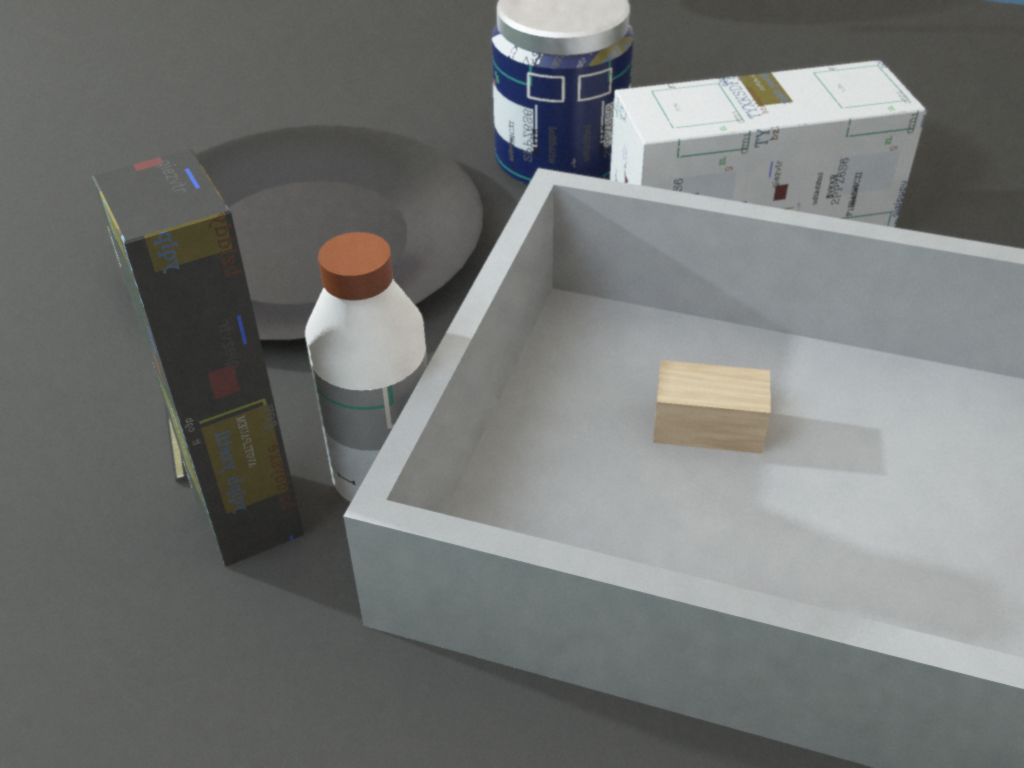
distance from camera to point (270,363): 0.62 metres.
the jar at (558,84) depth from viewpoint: 0.67 metres.
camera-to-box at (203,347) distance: 0.43 metres.
